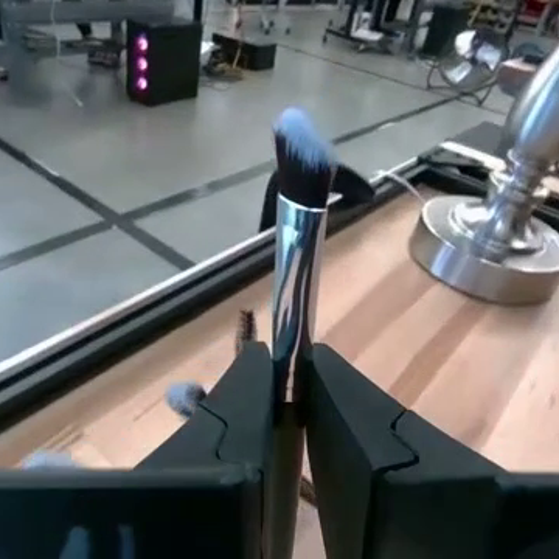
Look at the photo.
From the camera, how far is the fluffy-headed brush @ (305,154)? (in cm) 8.3 cm
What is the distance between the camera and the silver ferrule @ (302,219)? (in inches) 3.4 in
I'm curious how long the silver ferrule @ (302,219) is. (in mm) 36 mm
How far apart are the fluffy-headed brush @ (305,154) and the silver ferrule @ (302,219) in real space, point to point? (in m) 0.011 m
